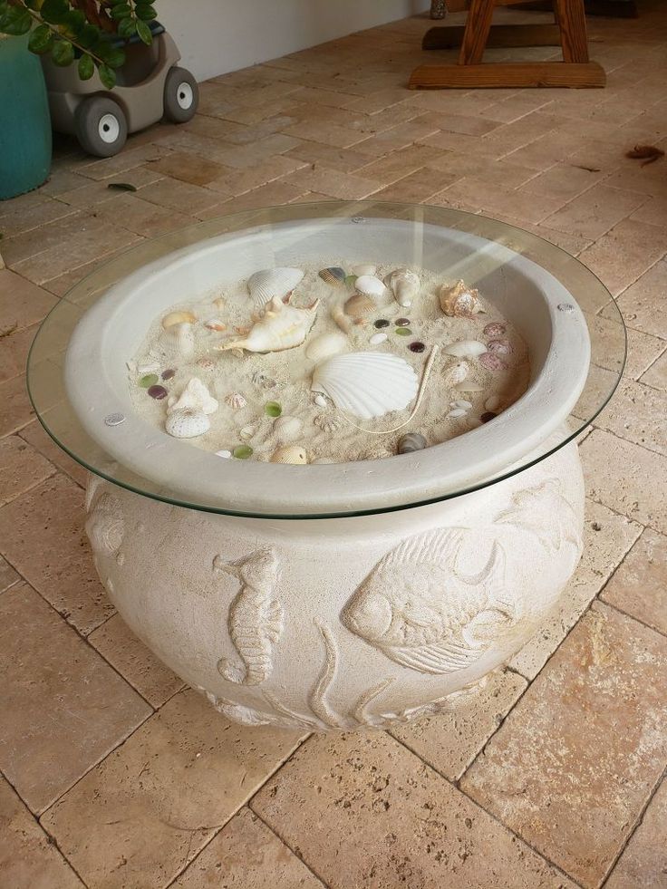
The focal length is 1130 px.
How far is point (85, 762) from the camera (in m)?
1.482
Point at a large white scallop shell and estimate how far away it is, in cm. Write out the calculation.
Pixel: (366, 382)
Endpoints: (313, 378), (418, 387)
Size in the image = √((418 − 313)² + (387 − 378)²) = 105 px
True size ≈ 12.9 cm
Distance from the camera = focal length × true size ÷ size in the image = 1130 × 12.9 ÷ 105 = 138.8 cm
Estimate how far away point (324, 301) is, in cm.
155.9
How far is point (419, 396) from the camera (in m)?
1.372
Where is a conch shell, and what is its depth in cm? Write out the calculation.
Pixel: (276, 328)
Endpoints: (223, 351), (316, 311)
Size in the image = √((316 − 223)² + (351 − 311)²) = 101 px
True size ≈ 13.1 cm
Distance from the camera = focal length × true size ÷ size in the image = 1130 × 13.1 ÷ 101 = 146.6 cm
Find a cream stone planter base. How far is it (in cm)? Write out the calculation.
Pixel: (343, 596)
Endpoints: (119, 611), (568, 578)
Size in the image = √((568 − 119)² + (611 − 578)²) = 450 px
True size ≈ 51.3 cm
Distance from the camera = focal length × true size ÷ size in the image = 1130 × 51.3 ÷ 450 = 128.8 cm
